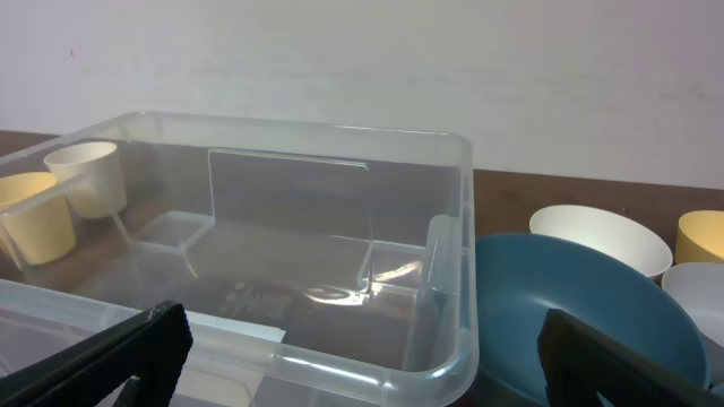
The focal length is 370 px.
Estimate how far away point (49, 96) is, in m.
0.734
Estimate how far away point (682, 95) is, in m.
0.470
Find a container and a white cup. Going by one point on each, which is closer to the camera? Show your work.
Container: pixel (290, 225), depth ≈ 43.5 cm
White cup: pixel (88, 158), depth ≈ 37.7 cm
Depths: 37.7 < 43.5
Answer: white cup
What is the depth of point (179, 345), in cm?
9.2
